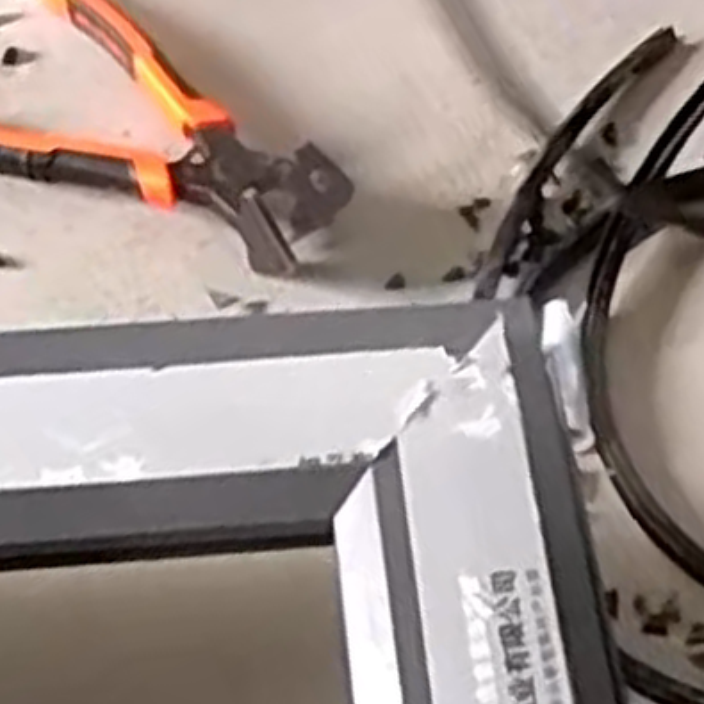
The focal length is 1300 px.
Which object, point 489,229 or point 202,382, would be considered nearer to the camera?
point 202,382

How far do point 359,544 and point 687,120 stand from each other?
290 millimetres

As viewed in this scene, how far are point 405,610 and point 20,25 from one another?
0.355 m

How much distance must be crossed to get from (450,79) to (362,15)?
51 millimetres

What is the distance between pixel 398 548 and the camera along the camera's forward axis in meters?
0.253

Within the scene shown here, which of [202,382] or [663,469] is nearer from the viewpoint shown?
[202,382]

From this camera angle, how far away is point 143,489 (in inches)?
10.06

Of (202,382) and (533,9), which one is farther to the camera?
(533,9)

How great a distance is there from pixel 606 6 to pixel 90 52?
0.213 meters

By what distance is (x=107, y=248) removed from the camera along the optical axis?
470 millimetres

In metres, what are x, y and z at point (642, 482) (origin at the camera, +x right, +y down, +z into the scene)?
(0.097, 0.043, 0.437)

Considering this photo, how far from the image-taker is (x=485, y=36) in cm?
53.6

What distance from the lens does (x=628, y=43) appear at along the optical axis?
52.8 cm

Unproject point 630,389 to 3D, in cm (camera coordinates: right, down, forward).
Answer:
(9.6, 1.3, 45.2)

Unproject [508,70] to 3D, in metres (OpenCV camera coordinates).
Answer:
(0.063, -0.113, 0.525)

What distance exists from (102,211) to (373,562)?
0.855ft

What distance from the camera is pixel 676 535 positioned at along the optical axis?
430 millimetres

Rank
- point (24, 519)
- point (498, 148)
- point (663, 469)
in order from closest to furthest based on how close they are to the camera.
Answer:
1. point (24, 519)
2. point (663, 469)
3. point (498, 148)

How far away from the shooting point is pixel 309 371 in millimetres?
268

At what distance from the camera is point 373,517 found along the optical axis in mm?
256

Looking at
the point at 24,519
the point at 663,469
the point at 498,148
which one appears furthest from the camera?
the point at 498,148

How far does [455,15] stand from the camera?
54.0 centimetres
